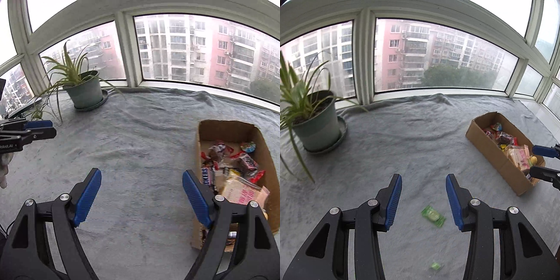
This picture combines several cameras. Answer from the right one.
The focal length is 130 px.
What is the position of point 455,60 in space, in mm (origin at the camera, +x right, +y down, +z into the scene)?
(149, -346, 485)

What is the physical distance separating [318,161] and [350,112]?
201 mm

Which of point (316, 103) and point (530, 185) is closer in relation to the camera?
point (530, 185)

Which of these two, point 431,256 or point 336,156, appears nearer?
point 431,256

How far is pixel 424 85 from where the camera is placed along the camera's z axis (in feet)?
1.733

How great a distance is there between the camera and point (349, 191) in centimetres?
23.3

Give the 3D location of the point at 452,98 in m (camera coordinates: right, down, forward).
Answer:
(0.145, -0.187, 0.559)

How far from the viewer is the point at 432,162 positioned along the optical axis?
314 mm

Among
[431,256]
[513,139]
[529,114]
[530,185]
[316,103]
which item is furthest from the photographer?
[529,114]

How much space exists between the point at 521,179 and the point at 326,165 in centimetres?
47.9

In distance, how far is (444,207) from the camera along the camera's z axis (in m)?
0.241

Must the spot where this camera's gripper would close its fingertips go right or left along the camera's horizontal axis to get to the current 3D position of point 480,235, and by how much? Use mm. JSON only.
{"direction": "right", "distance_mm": 26}

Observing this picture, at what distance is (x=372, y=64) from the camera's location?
1.161ft

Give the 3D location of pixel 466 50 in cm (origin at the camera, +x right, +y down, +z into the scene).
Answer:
(19.9, -39.4, 46.0)

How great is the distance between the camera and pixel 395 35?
0.329 meters

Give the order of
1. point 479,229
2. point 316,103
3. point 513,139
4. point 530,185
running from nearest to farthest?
point 479,229 → point 530,185 → point 316,103 → point 513,139

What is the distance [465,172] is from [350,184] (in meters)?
0.267

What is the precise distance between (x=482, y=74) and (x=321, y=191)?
810 millimetres

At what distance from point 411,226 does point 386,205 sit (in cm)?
17.5

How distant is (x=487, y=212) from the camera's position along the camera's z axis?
62mm

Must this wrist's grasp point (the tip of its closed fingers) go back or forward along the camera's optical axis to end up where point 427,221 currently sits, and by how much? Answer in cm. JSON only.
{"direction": "forward", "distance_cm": 8.7}

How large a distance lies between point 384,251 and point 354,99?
466 mm

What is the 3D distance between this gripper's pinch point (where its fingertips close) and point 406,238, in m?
0.154

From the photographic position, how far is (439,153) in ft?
1.096

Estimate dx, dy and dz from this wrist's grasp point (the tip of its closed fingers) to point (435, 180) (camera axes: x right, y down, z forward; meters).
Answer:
(0.030, 0.052, 0.151)

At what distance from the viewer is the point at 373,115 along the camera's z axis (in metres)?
0.405

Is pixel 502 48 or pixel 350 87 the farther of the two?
pixel 502 48
